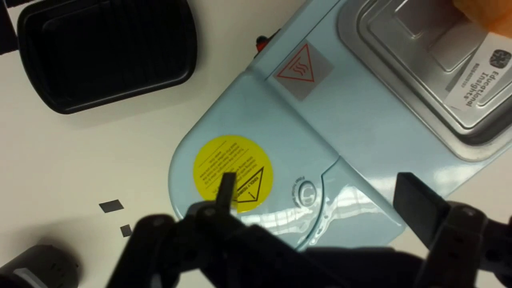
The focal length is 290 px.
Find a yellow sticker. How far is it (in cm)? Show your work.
Position in the image: (224, 164)
Edges: (195, 157), (271, 186)
Apparent size = √((271 - 195)² + (186 - 157)²) = 81 px
Physical size ≈ 6.5 cm
Depth = focal length · physical size / apparent size = 290 · 6.5 / 81 = 23.3 cm
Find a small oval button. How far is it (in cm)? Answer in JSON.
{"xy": [307, 193], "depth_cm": 22.7}
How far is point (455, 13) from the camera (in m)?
0.20
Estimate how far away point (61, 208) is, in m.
0.50
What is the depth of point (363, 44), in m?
0.20
